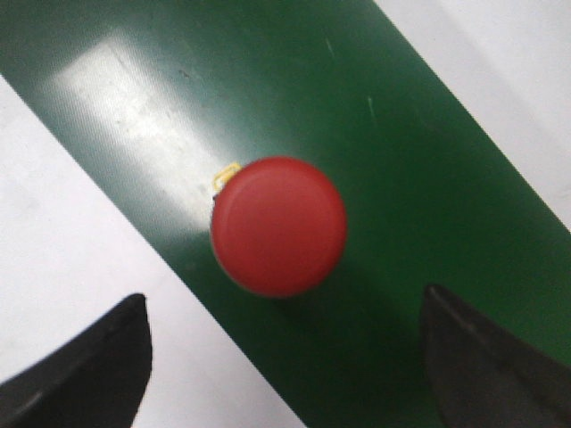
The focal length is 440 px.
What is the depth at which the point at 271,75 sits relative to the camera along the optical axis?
19.8 cm

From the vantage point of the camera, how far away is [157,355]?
10.06 inches

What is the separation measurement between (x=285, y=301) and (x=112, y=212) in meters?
0.125

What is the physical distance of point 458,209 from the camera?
202 millimetres

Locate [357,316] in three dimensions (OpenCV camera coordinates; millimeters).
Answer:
(33, 50, 196)

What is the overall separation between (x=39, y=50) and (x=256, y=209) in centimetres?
14.5

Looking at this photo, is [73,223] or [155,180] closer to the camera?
[155,180]

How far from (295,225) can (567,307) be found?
0.548 feet

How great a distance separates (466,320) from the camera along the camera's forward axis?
9.3 centimetres

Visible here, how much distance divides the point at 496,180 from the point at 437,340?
12.6 cm

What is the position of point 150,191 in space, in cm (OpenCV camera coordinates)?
(-5.8, -0.5, 19.1)

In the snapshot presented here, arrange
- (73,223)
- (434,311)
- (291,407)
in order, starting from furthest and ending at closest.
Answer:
(73,223)
(291,407)
(434,311)

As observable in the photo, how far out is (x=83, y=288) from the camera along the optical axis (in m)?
0.253

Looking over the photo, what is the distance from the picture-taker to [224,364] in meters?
0.259

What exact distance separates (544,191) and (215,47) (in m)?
0.223

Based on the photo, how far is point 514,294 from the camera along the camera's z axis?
0.665 feet

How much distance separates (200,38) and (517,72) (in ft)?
0.681

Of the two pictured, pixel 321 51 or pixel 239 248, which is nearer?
pixel 239 248

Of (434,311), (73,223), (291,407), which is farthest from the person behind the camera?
(73,223)

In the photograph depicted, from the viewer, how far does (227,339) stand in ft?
0.852

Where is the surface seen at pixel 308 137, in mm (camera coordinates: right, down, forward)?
(12, -30, 198)

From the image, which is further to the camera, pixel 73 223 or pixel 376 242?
pixel 73 223

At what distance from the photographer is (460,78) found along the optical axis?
11.03 inches
